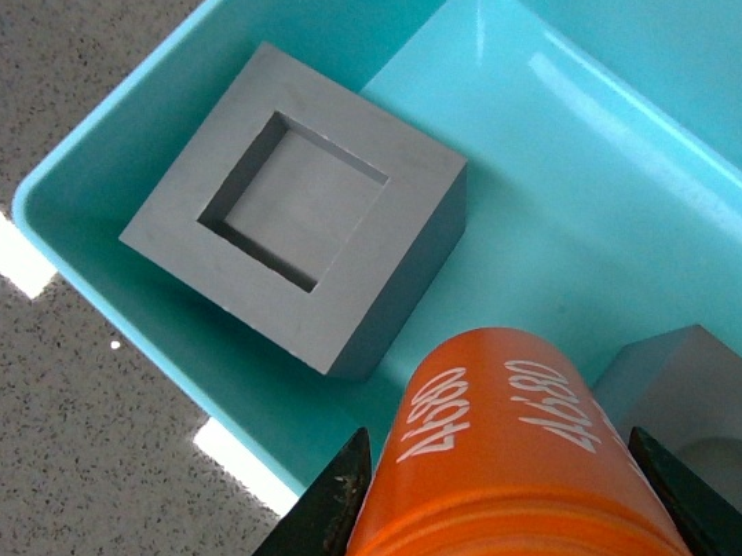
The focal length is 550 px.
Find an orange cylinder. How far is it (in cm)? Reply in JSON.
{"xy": [514, 526], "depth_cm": 6.0}
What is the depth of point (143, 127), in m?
0.198
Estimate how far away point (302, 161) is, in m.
0.213
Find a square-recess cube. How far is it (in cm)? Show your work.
Pixel: (309, 212)
Endpoints: (238, 316), (376, 107)
Apparent size = √((376 - 238)² + (316 - 107)²) = 250 px
Actual size ≈ 9.1 cm
Distance from the camera = focal length · actual size / apparent size = 550 · 9.1 / 250 = 20.0 cm
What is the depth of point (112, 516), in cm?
26.3
